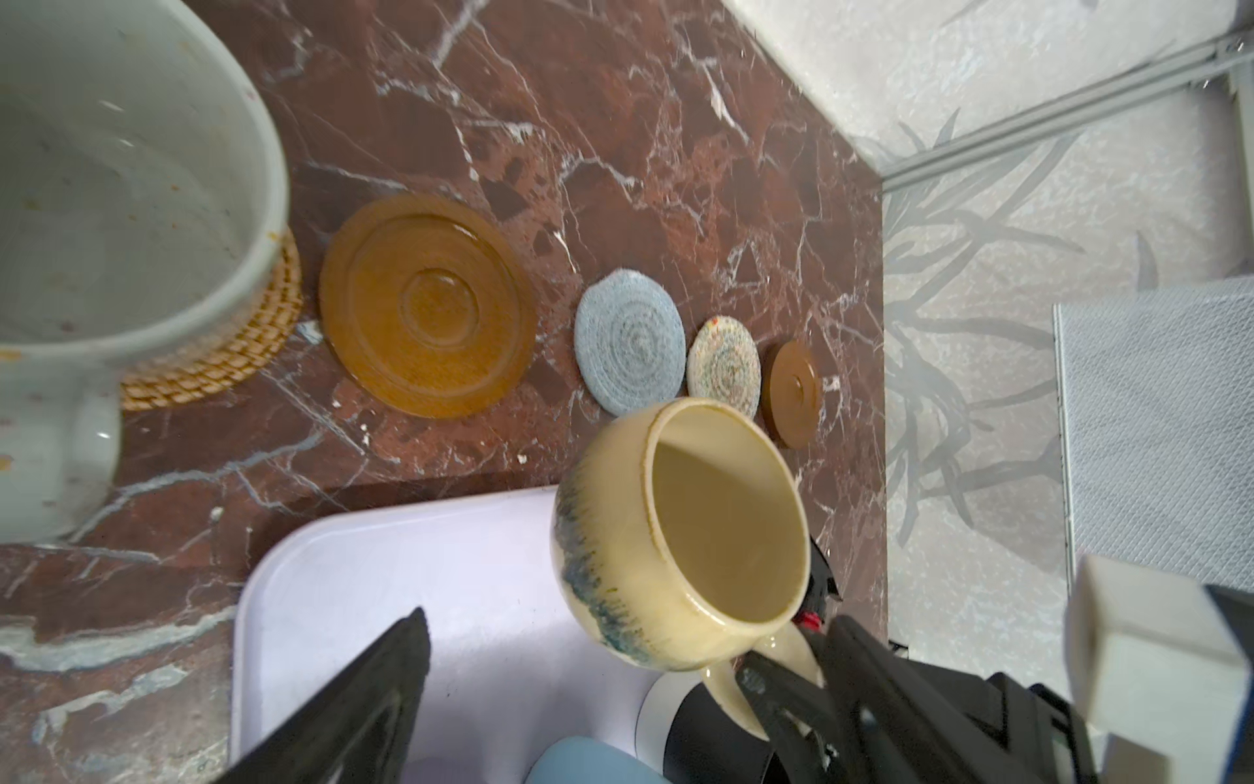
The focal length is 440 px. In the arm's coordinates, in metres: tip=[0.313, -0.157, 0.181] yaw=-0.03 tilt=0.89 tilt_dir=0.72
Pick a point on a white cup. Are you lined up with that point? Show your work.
White cup: at (141, 153)
Spot straight below the gripper: (392, 526)
Offset right in the image: about -0.092 m
Offset up in the image: about 0.136 m
Image right, in the arm's axes = (cos(yaw), sin(yaw)) = (cos(-0.03), sin(-0.03)) = (1.000, -0.030)
Image up, in the arm's axes = (-sin(yaw), cos(yaw)) = (0.030, 1.000)
Move = offset right * image right + offset up * image up = -0.092 * (1.000, -0.030) + 0.136 * (0.030, 1.000) = (-0.088, 0.139) m
Goal = tip + move = (0.313, -0.157) + (-0.088, 0.139) = (0.225, -0.018) m
Length of the move = sqrt((-0.088)^2 + 0.139^2) = 0.165 m
Lined up (within 0.02 m)? 0.165 >= 0.02, so no
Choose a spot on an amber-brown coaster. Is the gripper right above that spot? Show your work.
Amber-brown coaster: at (424, 287)
Spot straight below the gripper: (392, 526)
Offset right in the image: about 0.010 m
Offset up in the image: about 0.113 m
Image right, in the arm's axes = (cos(yaw), sin(yaw)) = (cos(-0.03), sin(-0.03)) = (1.000, -0.030)
Image up, in the arm's axes = (-sin(yaw), cos(yaw)) = (0.030, 1.000)
Move = offset right * image right + offset up * image up = 0.010 * (1.000, -0.030) + 0.113 * (0.030, 1.000) = (0.013, 0.113) m
Goal = tip + move = (0.313, -0.157) + (0.013, 0.113) = (0.326, -0.044) m
Length of the move = sqrt(0.013^2 + 0.113^2) = 0.114 m
Lined up (within 0.02 m)? 0.114 >= 0.02, so no
